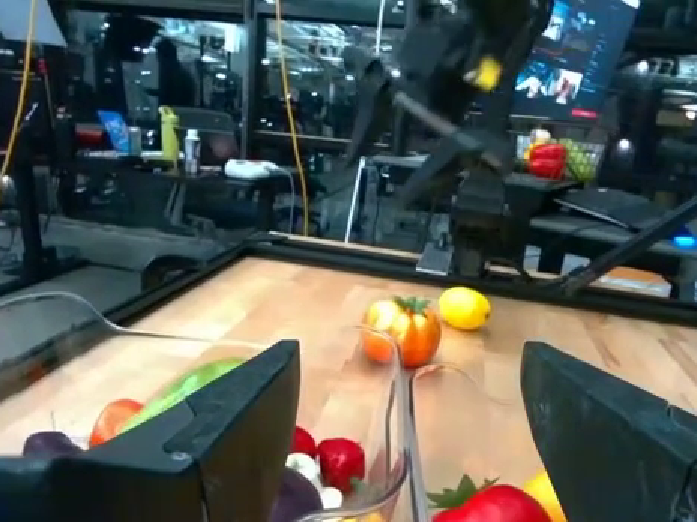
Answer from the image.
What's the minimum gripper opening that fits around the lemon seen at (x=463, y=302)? Around 0.06 m
